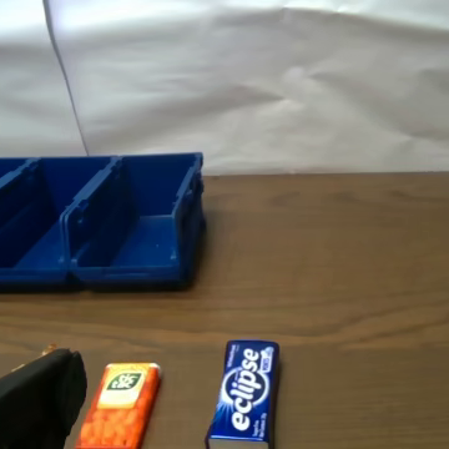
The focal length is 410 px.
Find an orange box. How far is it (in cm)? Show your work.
Position in the image: (115, 422)
Endpoints: (94, 399), (148, 416)
Apparent size = √((148 - 94)² + (416 - 399)²) = 57 px
Physical size ≈ 3.8 cm
Distance from the camera = focal length × physical size / apparent size = 410 × 3.8 / 57 = 27.3 cm
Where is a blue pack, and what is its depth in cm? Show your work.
Position in the image: (243, 419)
Endpoints: (220, 393), (275, 398)
Apparent size = √((275 - 220)² + (398 - 393)²) = 55 px
Physical size ≈ 3.5 cm
Distance from the camera = focal length × physical size / apparent size = 410 × 3.5 / 55 = 26.1 cm
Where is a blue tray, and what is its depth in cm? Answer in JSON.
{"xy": [40, 220], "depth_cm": 46.9}
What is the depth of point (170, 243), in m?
0.452
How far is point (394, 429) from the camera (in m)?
0.263
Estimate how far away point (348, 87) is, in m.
0.543
